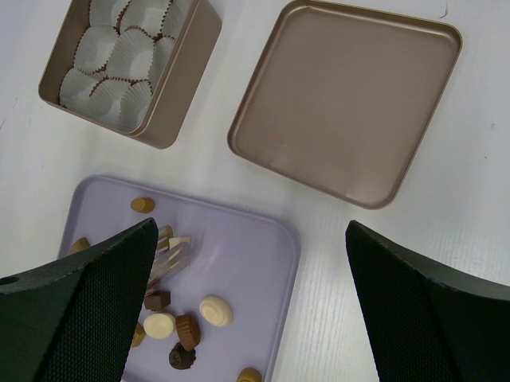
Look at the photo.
1. For this photo, is the white paper cup near (98, 41) or the brown chocolate near (188, 330) closer to the camera?
The brown chocolate.
2. Could you tell me the width of the brown chocolate near (188, 330)?
Roughly 22 millimetres.
3. how big is the brown chocolate near (188, 330) lengthwise
Roughly 34 millimetres.
